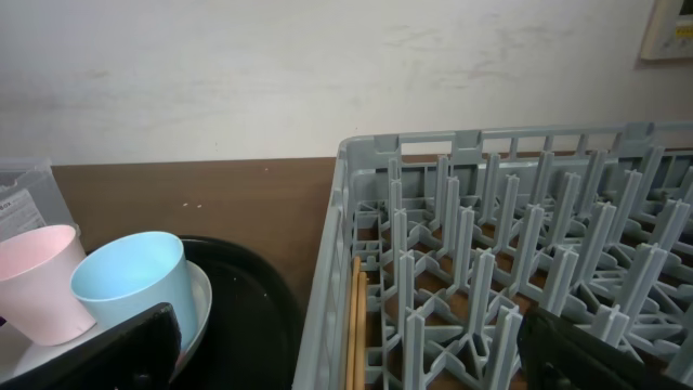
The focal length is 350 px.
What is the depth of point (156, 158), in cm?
68.3
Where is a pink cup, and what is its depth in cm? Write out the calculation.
Position in the image: (33, 248)
Endpoints: (34, 229), (51, 345)
Apparent span = sqrt((51 - 34)^2 + (345 - 229)^2) = 117 px
True span: about 10.1 cm
Depth = focal length * true span / apparent span = 350 * 10.1 / 117 = 30.2 cm
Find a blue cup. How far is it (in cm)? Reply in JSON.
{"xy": [131, 276], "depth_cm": 28.4}
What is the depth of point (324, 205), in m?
0.49
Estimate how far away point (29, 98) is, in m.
0.65
